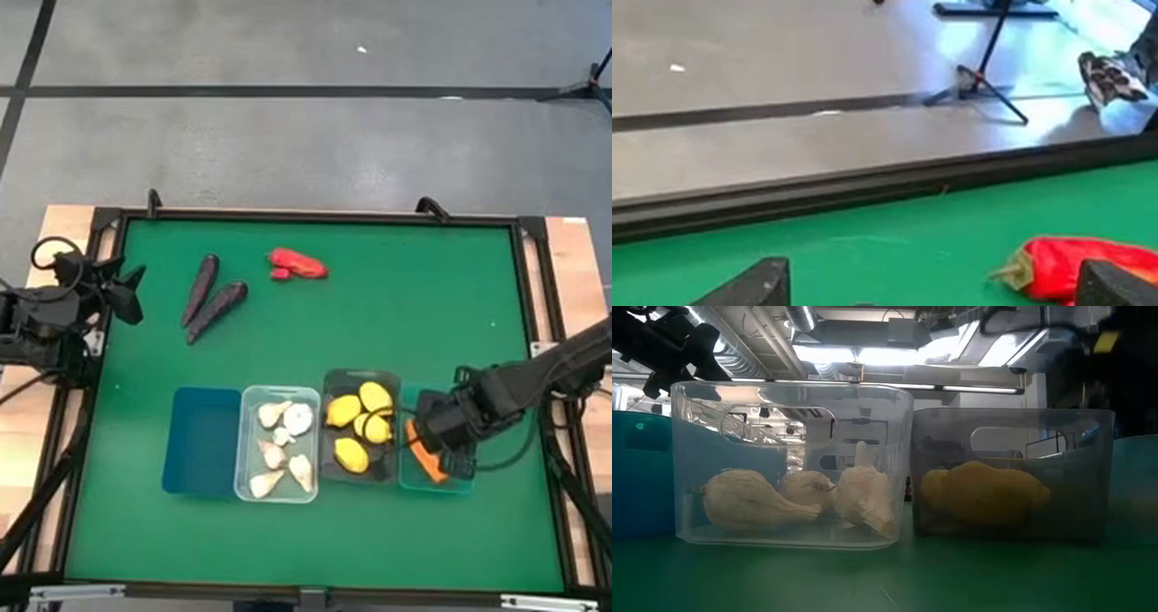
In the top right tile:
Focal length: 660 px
Query: quick q: the surface at (846, 128) farther from cam than the surface at (986, 108)?
Result: no
Query: Please determine how far apart the surface at (643, 294) and the surface at (846, 128) are.
Result: 1.56 m
Query: distance from camera to the surface at (904, 114)?
Result: 2.03 m
Query: depth of the surface at (1043, 75) relative to the surface at (720, 138), how much more
Result: 0.77 m
